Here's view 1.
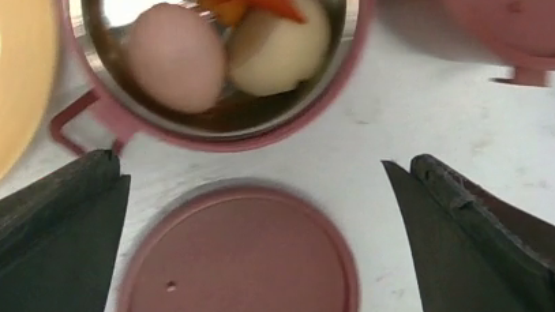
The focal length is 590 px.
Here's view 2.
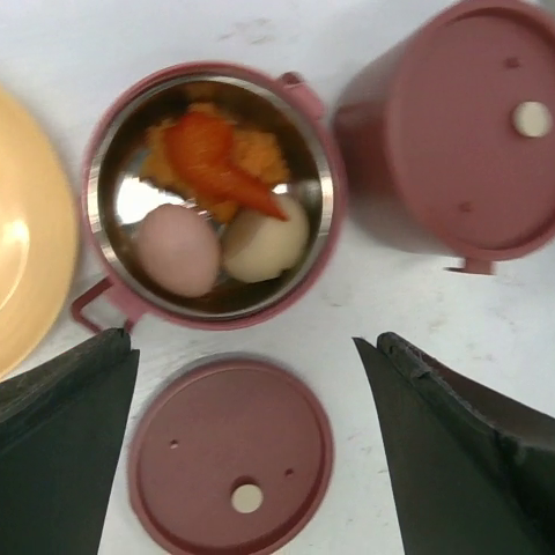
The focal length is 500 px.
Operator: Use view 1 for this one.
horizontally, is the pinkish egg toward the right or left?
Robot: Left.
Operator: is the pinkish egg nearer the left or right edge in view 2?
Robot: Left.
